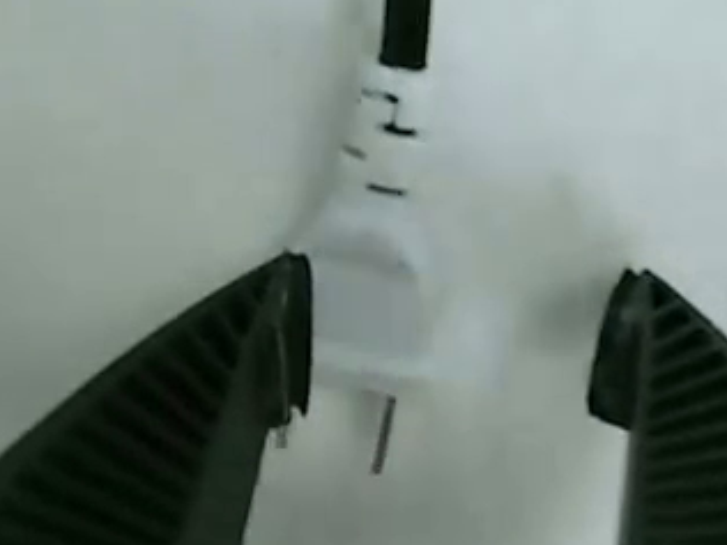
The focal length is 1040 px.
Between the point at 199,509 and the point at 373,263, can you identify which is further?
the point at 373,263

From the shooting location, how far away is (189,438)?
0.105 meters

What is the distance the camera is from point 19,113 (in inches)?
5.68

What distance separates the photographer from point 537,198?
13.8 centimetres

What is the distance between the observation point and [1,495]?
9.5 cm

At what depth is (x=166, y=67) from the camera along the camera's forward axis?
5.45 inches

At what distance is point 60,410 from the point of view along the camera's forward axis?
105 millimetres

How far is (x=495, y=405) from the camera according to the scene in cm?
15.1

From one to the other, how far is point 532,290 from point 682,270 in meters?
0.020

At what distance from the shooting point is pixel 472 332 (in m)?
0.147

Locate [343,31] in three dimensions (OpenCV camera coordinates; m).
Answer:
(-0.003, -0.031, 0.134)

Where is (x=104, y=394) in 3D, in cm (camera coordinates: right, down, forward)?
(-2.6, 1.2, 10.7)

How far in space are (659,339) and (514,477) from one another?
0.144ft

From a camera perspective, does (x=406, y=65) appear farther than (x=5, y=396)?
No

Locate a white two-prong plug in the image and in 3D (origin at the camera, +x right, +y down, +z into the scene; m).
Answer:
(376, 288), at (0.002, 0.002, 0.145)

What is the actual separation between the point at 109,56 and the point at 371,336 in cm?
5.3

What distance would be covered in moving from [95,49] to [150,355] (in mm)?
48
